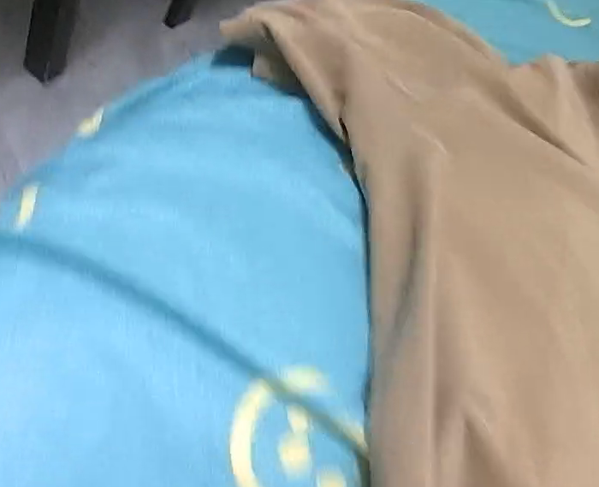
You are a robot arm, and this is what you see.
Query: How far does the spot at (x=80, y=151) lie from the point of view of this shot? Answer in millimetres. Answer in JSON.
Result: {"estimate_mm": 300}
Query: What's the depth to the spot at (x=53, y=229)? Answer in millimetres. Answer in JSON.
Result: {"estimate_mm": 245}
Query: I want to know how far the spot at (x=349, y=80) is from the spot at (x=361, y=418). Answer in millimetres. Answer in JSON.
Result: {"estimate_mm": 189}
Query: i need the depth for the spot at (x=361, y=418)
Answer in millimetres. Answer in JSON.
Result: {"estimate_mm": 237}
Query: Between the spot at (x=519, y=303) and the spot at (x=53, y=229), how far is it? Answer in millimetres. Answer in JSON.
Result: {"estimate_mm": 216}
